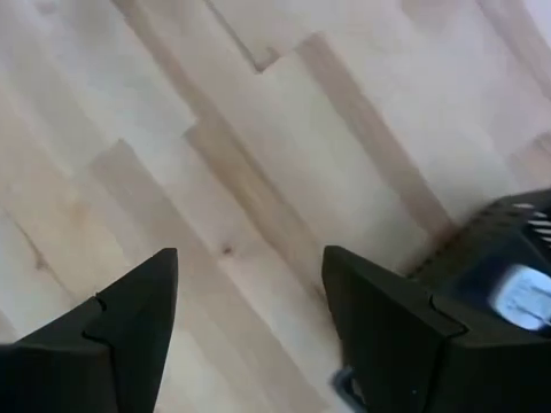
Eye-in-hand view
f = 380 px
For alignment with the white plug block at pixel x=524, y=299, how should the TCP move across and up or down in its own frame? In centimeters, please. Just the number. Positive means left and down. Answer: -14.7, 5.9
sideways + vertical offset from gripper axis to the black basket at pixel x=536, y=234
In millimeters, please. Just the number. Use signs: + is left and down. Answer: -176, 38
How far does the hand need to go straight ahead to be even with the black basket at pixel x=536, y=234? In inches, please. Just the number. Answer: 4.1
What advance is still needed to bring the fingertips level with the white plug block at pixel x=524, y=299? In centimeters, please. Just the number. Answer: 6.8
